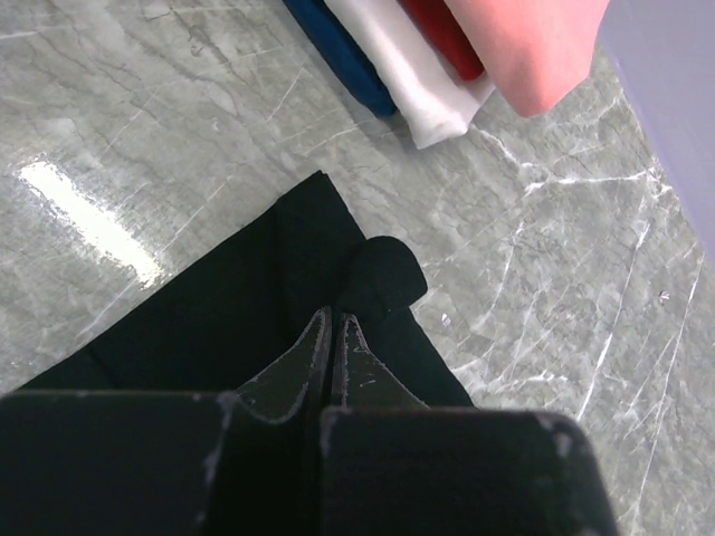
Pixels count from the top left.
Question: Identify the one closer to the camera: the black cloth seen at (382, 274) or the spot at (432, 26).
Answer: It's the spot at (432, 26).

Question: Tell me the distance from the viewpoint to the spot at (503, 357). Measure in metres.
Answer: It's 0.28 metres away.

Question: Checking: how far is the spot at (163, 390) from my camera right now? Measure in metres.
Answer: Depth: 0.18 metres.

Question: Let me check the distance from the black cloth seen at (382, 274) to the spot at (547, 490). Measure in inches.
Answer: 8 inches or so.

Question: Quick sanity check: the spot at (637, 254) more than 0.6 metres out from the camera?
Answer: no

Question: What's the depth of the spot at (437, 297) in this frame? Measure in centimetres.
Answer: It's 25 centimetres away.

